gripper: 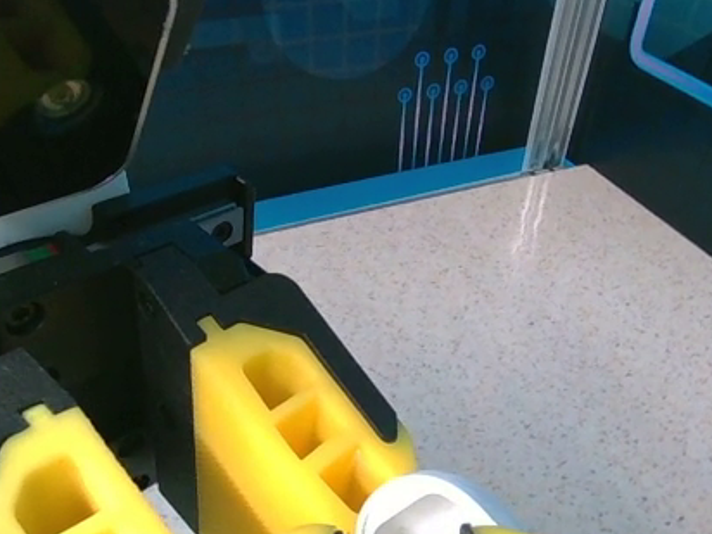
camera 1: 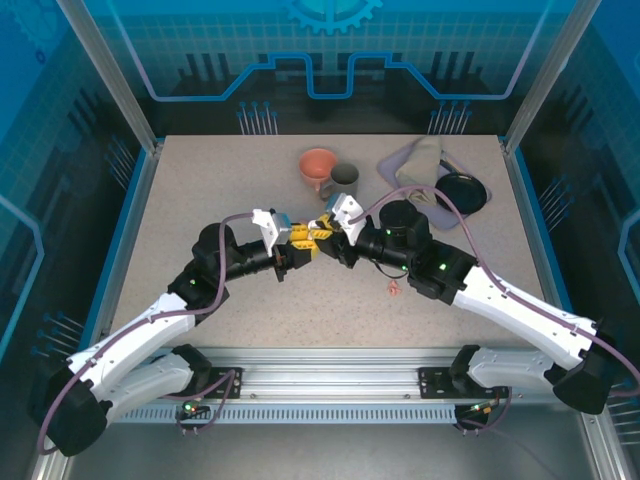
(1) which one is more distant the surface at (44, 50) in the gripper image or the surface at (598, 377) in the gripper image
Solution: The surface at (598, 377) in the gripper image
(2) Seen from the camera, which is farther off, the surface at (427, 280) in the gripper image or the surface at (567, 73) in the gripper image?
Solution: The surface at (567, 73) in the gripper image
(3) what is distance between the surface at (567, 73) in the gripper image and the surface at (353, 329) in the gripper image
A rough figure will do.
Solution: 0.45m
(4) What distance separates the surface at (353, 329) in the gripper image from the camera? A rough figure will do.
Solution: 0.60m
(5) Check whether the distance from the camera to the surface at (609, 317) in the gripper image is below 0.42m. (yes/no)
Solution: No
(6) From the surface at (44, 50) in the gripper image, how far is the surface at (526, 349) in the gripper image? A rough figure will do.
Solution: 0.54m
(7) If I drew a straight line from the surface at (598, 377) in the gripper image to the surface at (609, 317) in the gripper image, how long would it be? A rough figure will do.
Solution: 0.08m
